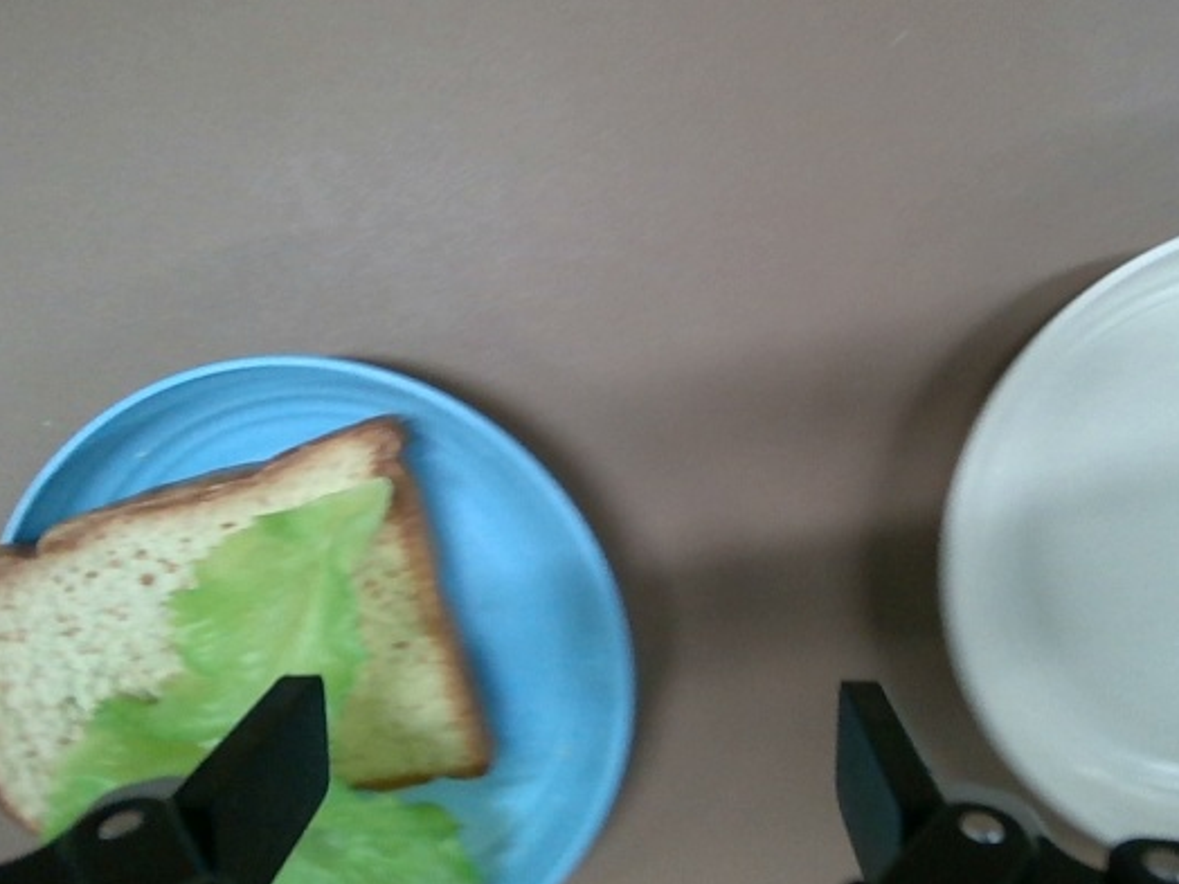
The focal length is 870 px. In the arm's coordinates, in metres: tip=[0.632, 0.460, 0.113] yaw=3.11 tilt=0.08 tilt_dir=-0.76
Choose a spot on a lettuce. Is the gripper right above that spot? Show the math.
Lettuce: pixel (271, 606)
Going straight down, the gripper lands at: (634, 546)
Gap right in the picture ~ -0.103 m
Gap up in the picture ~ -0.009 m
Picture right, in the arm's axes = (cos(yaw), sin(yaw)) = (cos(3.11), sin(3.11)) = (-1.000, 0.032)
Picture up, in the arm's axes = (-sin(yaw), cos(yaw)) = (-0.032, -1.000)
Move = gap right * picture right + gap up * picture up = -0.103 * (-1.000, 0.032) + (-0.009) * (-0.032, -1.000) = (0.103, 0.006) m
Goal = tip + move = (0.632, 0.460) + (0.103, 0.006) = (0.735, 0.466) m
Distance to move = sqrt(0.103**2 + 0.006**2) = 0.103 m
Lined up (within 0.02 m)? 0.103 >= 0.02, so no
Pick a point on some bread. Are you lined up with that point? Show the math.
Bread: pixel (55, 626)
Going straight down, the gripper lands at: (634, 546)
Gap right in the picture ~ -0.164 m
Gap up in the picture ~ -0.013 m
Picture right, in the arm's axes = (cos(yaw), sin(yaw)) = (cos(3.11), sin(3.11)) = (-1.000, 0.032)
Picture up, in the arm's axes = (-sin(yaw), cos(yaw)) = (-0.032, -1.000)
Move = gap right * picture right + gap up * picture up = -0.164 * (-1.000, 0.032) + (-0.013) * (-0.032, -1.000) = (0.164, 0.008) m
Goal = tip + move = (0.632, 0.460) + (0.164, 0.008) = (0.796, 0.468) m
Distance to move = sqrt(0.164**2 + 0.008**2) = 0.164 m
Lined up (within 0.02 m)? 0.164 >= 0.02, so no
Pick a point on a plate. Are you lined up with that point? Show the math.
Plate: pixel (1150, 592)
Going straight down, the gripper lands at: (634, 546)
Gap right in the picture ~ 0.161 m
Gap up in the picture ~ -0.015 m
Picture right, in the arm's axes = (cos(yaw), sin(yaw)) = (cos(3.11), sin(3.11)) = (-1.000, 0.032)
Picture up, in the arm's axes = (-sin(yaw), cos(yaw)) = (-0.032, -1.000)
Move = gap right * picture right + gap up * picture up = 0.161 * (-1.000, 0.032) + (-0.015) * (-0.032, -1.000) = (-0.161, 0.020) m
Goal = tip + move = (0.632, 0.460) + (-0.161, 0.020) = (0.471, 0.480) m
Distance to move = sqrt((-0.161)**2 + 0.020**2) = 0.162 m
Lined up (within 0.02 m)? 0.162 >= 0.02, so no
